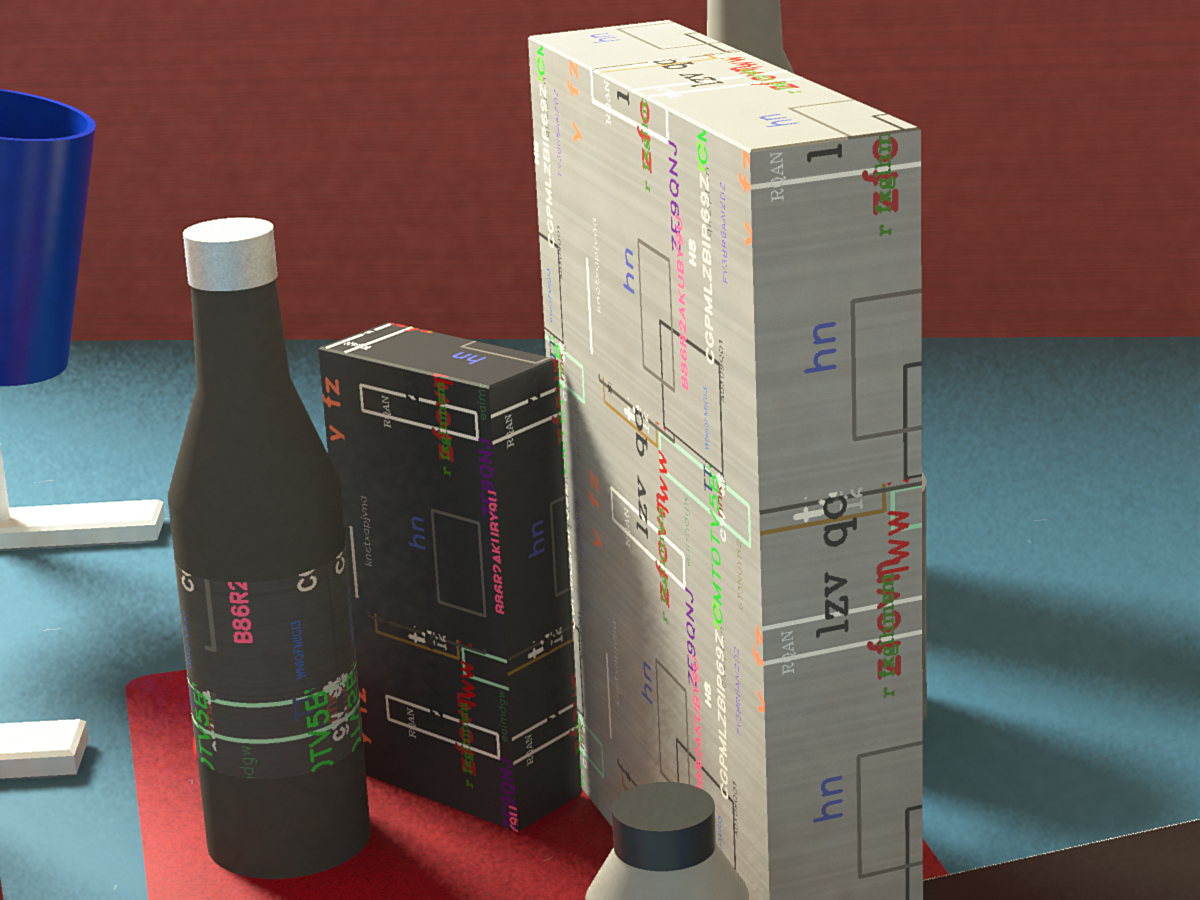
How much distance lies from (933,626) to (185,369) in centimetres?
55.8

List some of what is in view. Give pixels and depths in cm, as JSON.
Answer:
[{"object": "box", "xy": [740, 446], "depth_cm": 73.5}]

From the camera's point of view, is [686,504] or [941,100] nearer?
[686,504]

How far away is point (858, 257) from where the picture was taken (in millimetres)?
714

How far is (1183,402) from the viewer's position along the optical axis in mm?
1330

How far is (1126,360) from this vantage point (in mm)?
1399

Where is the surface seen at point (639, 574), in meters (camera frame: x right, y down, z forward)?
(0.013, 0.042, 0.842)

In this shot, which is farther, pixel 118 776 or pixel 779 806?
pixel 118 776

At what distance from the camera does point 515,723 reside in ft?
2.97

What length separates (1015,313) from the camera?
1443mm

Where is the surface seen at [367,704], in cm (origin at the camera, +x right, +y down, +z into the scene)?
(-8.8, 9.7, 95.3)

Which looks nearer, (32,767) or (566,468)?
(566,468)

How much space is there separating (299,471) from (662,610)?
0.441ft

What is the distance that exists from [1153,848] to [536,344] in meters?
0.68

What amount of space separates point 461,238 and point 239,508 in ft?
2.10

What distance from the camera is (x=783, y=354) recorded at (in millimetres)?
715

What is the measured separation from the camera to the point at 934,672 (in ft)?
3.40

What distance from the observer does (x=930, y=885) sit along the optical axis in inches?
33.65
